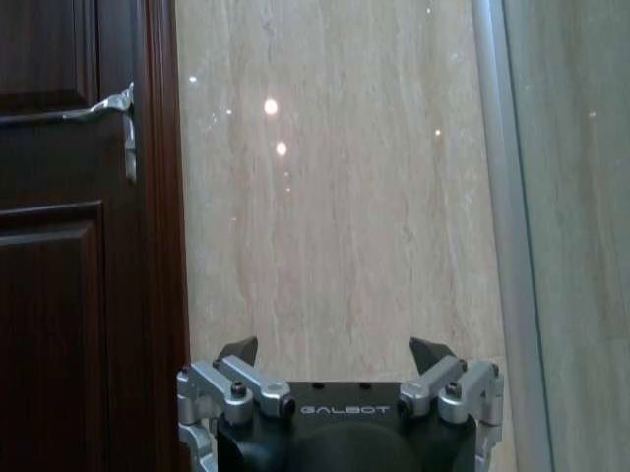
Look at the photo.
What distance separates the point at 250,35 from the camera? (in cm) A rough figure will do. Format: JSON
=> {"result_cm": 54}
Depth of the point at 220,315 minus depth of the point at 429,390? (in cm) A rough figure will do. Format: JSON
=> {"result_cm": 37}
the depth at the point at 76,277? (in cm) A rough figure will do. Format: JSON
=> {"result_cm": 60}
depth of the point at 557,197
(in cm) A rough figure will do. Format: JSON
=> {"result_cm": 51}
What depth would a depth sensor at the camera report for the point at 535,221? (in cm) A rough figure will do. Format: JSON
=> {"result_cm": 49}
Say the depth of the point at 388,173. (in cm) A rough figure will do. Format: JSON
=> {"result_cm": 53}
